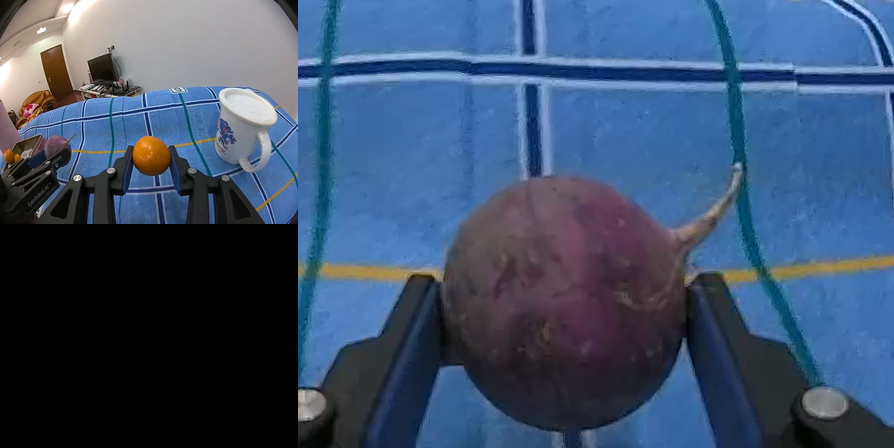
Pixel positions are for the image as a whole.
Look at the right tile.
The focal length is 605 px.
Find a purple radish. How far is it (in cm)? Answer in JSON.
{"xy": [568, 301], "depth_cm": 9.8}
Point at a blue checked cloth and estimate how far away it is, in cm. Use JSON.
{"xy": [878, 153], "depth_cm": 23.0}
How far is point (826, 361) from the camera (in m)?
0.172
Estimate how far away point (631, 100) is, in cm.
22.7
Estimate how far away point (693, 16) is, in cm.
24.1
